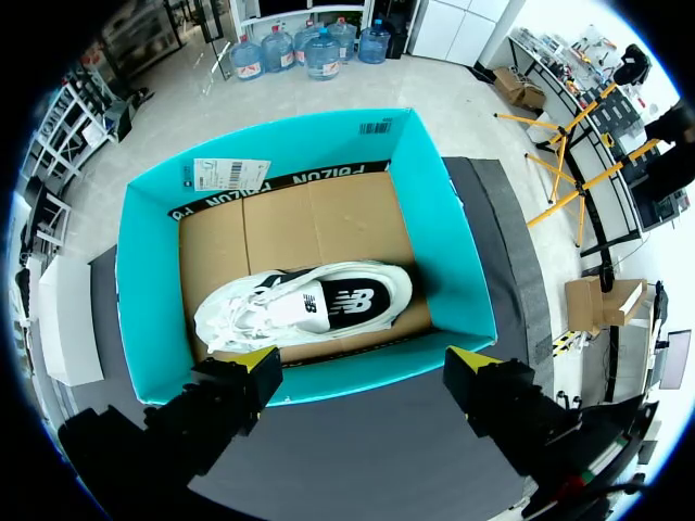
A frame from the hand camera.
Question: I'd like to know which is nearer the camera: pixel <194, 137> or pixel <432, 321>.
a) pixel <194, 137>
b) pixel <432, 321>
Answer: b) pixel <432, 321>

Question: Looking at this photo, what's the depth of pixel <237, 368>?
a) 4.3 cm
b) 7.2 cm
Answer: b) 7.2 cm

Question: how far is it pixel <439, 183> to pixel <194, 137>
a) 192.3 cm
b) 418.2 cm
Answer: a) 192.3 cm

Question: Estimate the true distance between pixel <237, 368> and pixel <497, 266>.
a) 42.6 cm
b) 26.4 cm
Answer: a) 42.6 cm

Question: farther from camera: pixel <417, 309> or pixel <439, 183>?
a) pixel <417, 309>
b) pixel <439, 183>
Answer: a) pixel <417, 309>

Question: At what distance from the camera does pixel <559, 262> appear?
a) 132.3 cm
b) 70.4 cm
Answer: a) 132.3 cm

